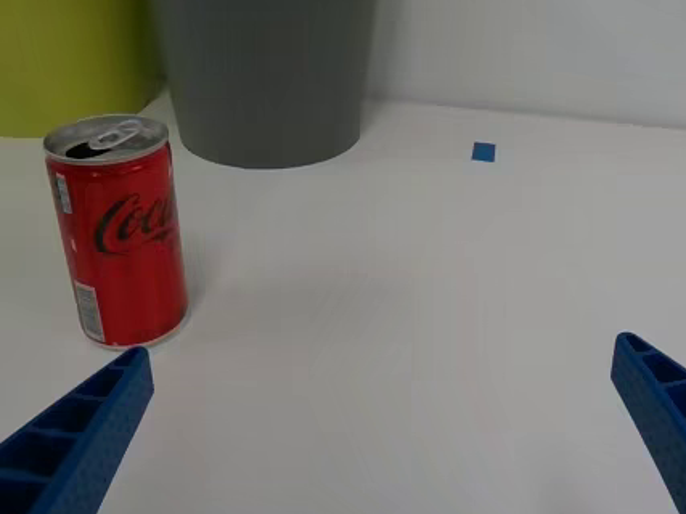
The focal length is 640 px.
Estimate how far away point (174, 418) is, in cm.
27.1
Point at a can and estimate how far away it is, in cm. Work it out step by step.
Position in the image: (116, 228)
Edge pixels: (61, 239), (177, 224)
Size in the image = √((177 - 61)² + (239 - 224)²) = 117 px
True size ≈ 5.0 cm
Depth = focal length · true size / size in the image = 640 · 5.0 / 117 = 27.4 cm
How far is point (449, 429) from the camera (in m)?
0.274
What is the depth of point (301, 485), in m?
0.245
